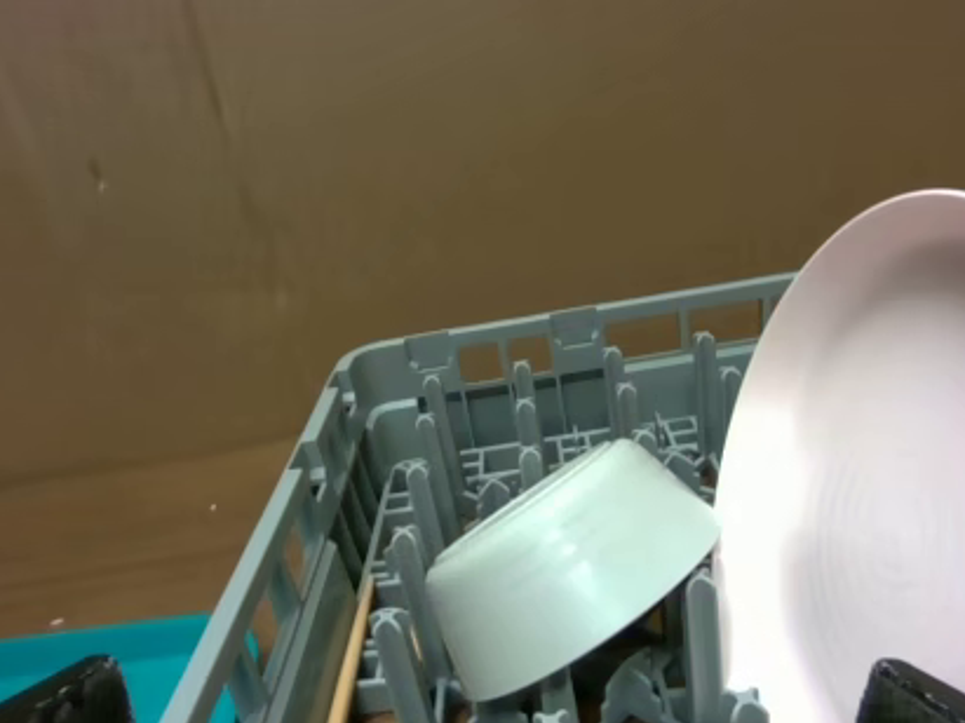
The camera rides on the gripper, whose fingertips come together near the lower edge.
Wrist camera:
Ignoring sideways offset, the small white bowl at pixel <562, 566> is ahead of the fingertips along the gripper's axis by 12.6 centimetres.
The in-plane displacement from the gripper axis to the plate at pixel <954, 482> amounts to 12.8 centimetres right and 3.2 centimetres down.
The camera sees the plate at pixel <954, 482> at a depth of 21.0 centimetres.
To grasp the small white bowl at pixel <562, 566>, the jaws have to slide right.
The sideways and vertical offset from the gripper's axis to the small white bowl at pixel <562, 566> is 2.1 centimetres right and 7.0 centimetres down.
